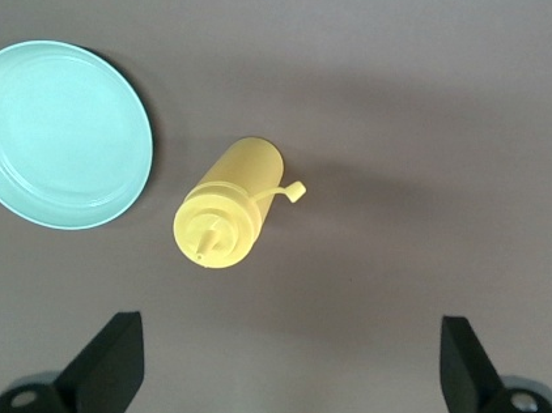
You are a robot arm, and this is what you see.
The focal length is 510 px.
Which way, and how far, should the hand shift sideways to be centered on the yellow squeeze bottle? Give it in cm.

7.0 centimetres left

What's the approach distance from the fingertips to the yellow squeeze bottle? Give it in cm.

20.7 centimetres

